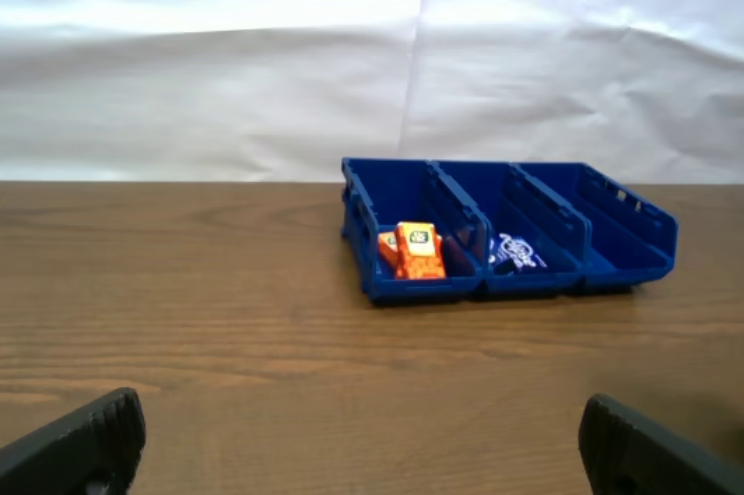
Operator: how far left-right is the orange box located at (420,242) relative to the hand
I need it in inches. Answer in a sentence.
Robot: That's 1.6in to the right.
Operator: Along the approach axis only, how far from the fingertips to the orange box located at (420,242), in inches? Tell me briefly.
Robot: 12.1in or so.
